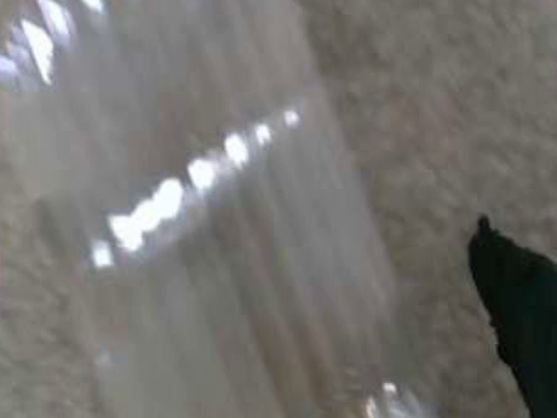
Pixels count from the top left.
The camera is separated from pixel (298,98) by 12.8 centimetres.
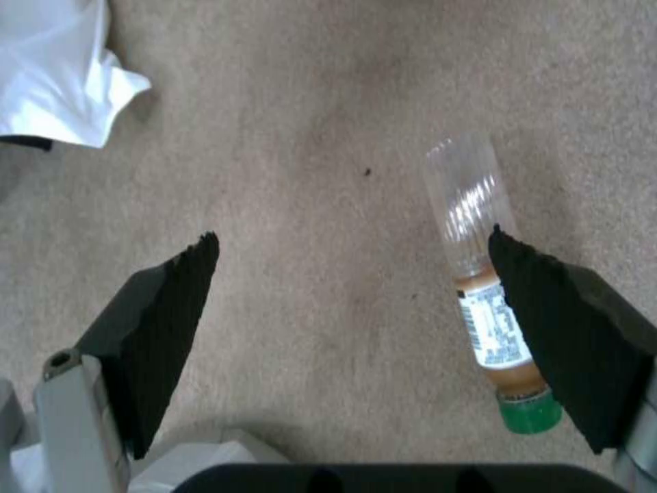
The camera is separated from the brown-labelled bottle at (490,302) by 23.7 centimetres.
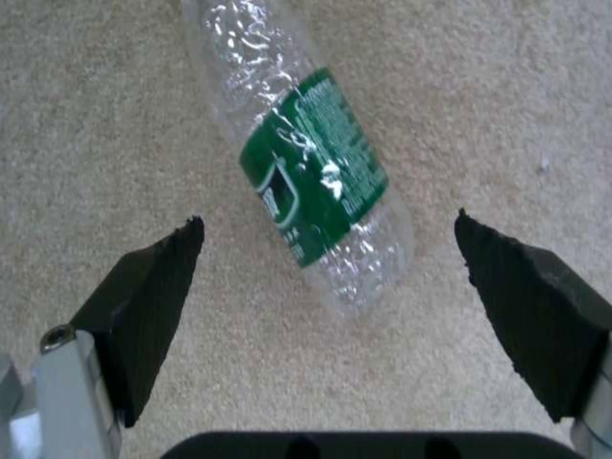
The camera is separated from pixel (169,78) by 18.3 centimetres.
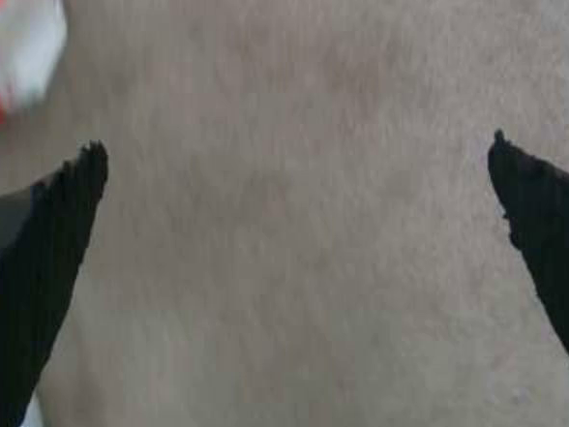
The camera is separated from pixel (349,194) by 46.8 centimetres.
